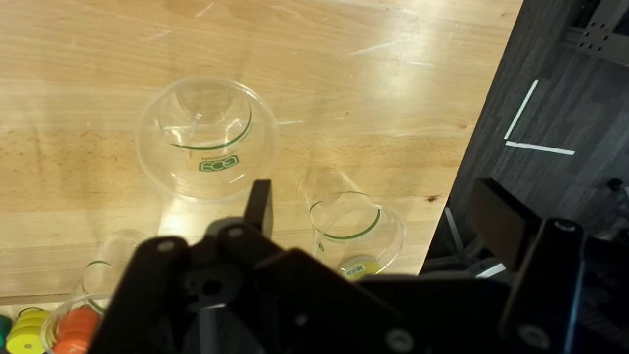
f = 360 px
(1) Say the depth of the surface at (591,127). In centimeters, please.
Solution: 181.0 centimeters or so.
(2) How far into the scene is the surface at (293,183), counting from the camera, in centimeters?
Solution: Looks like 41.3 centimeters.
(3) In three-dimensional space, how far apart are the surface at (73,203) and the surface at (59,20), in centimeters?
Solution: It's about 16.9 centimeters.
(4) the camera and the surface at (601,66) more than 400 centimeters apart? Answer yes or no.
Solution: no
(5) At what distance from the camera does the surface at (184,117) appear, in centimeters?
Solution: Estimated at 34.0 centimeters.
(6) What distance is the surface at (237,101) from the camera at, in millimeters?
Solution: Approximately 346 millimeters.
